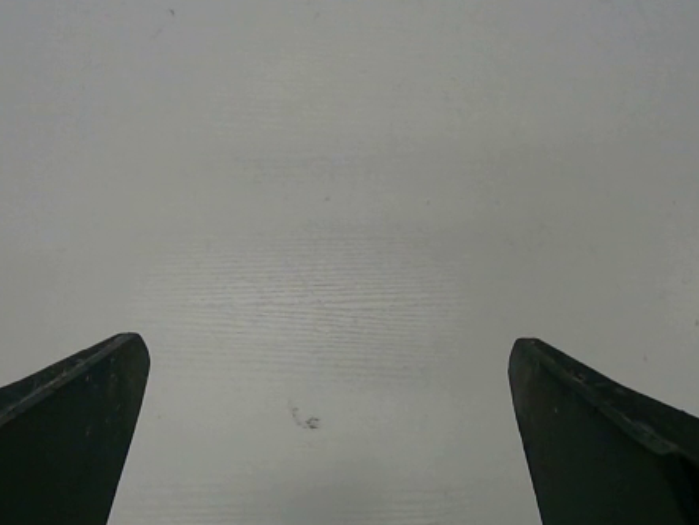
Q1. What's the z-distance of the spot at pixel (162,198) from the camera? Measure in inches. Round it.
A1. 14 in.

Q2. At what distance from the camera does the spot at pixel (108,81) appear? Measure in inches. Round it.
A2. The depth is 15 in.

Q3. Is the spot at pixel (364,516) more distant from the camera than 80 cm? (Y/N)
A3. N.

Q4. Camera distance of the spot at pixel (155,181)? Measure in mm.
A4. 367 mm from the camera.

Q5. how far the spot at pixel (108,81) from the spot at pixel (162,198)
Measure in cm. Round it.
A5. ~8 cm

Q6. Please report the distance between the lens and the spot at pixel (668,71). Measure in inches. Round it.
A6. Around 15 in.

